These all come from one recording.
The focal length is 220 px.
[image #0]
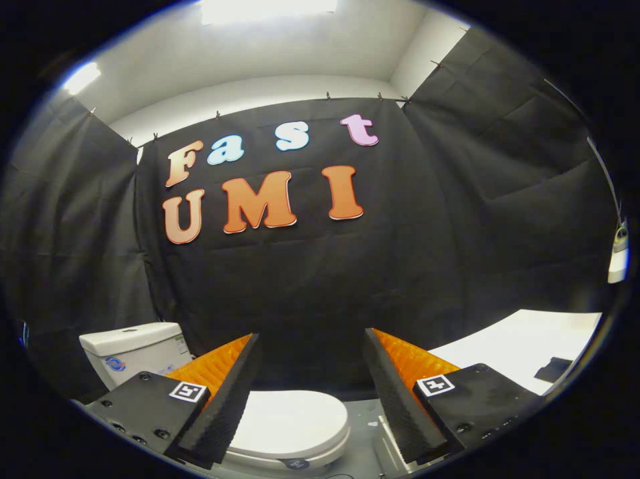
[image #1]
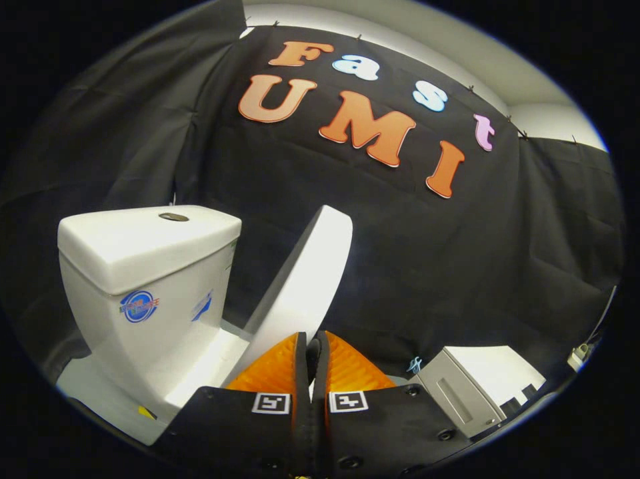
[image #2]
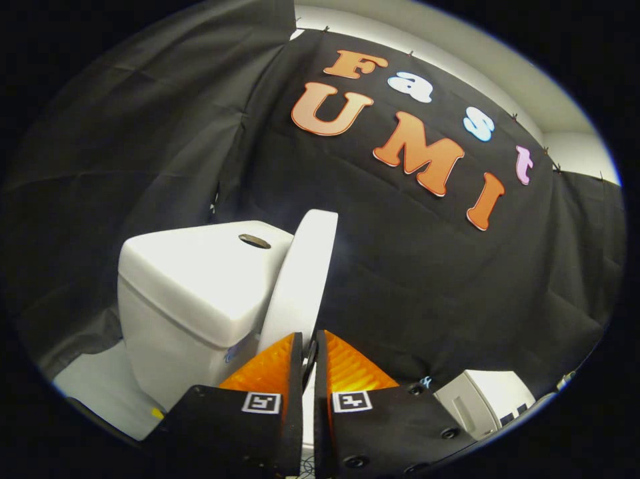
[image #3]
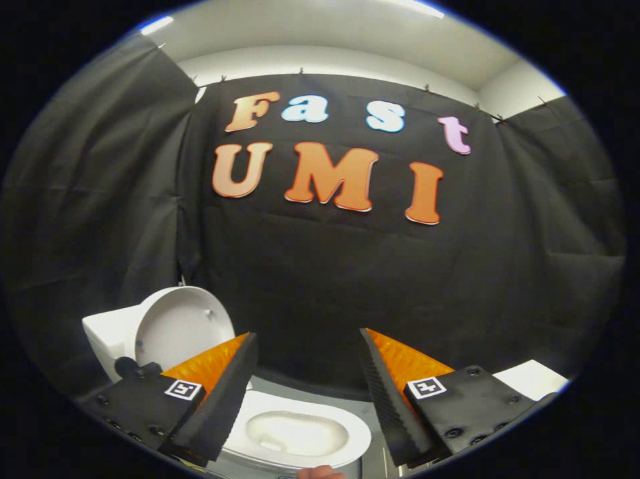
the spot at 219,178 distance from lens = 112.0 cm
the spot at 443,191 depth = 93.3 cm
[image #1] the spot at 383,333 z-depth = 117.6 cm
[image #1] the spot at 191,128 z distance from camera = 88.0 cm
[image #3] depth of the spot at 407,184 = 96.0 cm
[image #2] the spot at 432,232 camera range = 96.7 cm
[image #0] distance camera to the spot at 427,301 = 104.9 cm
